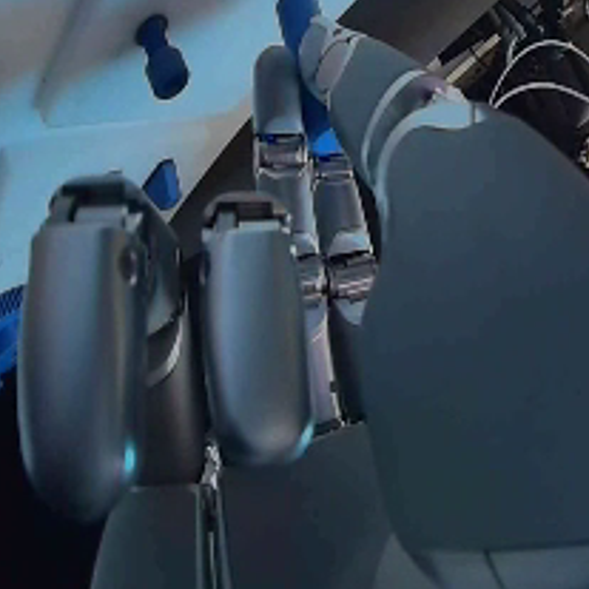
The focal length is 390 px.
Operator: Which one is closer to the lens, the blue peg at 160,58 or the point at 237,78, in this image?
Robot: The blue peg at 160,58 is nearer.
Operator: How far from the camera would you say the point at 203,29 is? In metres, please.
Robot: 0.128 metres or so.
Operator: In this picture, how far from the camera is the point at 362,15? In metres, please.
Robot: I'd say 0.215 metres.
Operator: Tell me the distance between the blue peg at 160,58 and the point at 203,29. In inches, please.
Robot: That's roughly 1.1 inches.
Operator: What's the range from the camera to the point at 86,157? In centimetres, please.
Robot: The camera is 14.7 centimetres from the point at 86,157.
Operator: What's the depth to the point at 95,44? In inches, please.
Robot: The depth is 4.0 inches.
